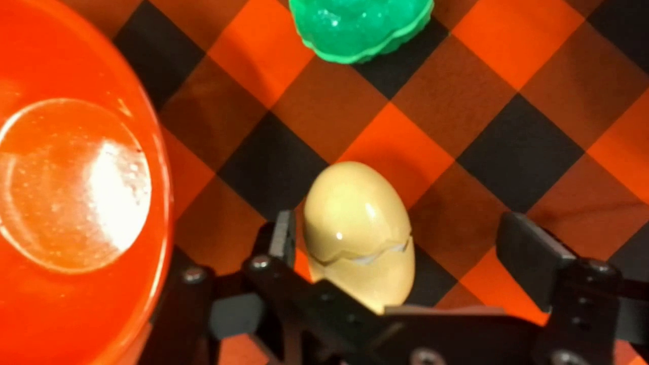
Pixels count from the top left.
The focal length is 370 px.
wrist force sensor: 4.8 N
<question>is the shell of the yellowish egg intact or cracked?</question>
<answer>It has a jagged crack running across it.</answer>
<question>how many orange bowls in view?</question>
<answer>There is one orange bowl.</answer>
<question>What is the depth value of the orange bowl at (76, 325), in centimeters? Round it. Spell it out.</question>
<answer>Sixteen centimetres</answer>
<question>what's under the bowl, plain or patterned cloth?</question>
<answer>an orange and black checked cloth</answer>
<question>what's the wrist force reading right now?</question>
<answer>The wrist force sensor reads 4.8 N.</answer>
